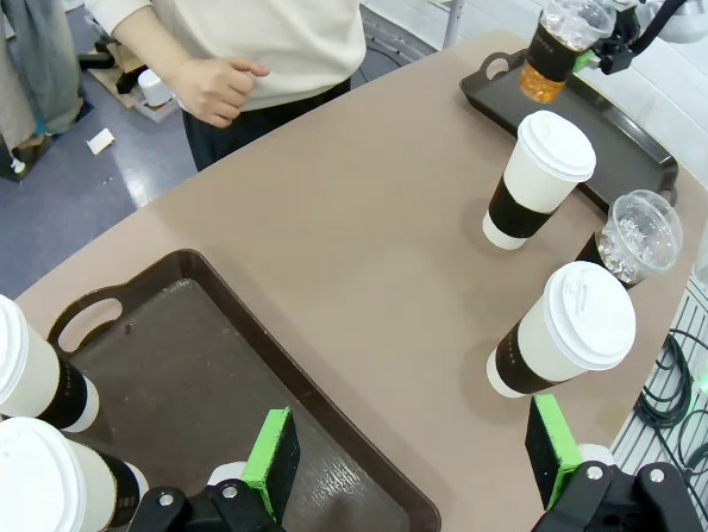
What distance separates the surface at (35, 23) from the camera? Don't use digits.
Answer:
One hundred seventeen centimetres
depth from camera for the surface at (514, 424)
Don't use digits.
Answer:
Forty-one centimetres
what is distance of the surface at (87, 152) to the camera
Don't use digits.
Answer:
One hundred sixty-three centimetres
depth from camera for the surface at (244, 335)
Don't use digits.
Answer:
Forty-two centimetres
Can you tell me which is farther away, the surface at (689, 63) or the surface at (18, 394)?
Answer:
The surface at (689, 63)
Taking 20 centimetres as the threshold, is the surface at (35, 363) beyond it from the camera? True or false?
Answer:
True
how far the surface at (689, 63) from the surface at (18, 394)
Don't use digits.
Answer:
One hundred ninety-one centimetres
